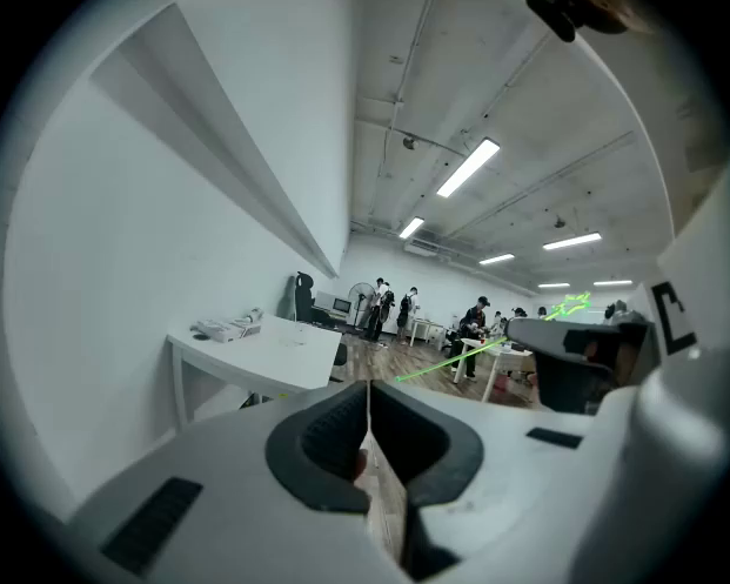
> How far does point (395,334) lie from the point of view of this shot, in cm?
About 534.3 centimeters.
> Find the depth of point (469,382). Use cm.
About 266.5 centimeters.
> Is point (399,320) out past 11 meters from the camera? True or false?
False.
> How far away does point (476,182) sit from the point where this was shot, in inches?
About 101.5 inches.
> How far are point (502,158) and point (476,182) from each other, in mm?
About 822 millimeters.
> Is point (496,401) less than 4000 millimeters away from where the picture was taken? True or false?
True.
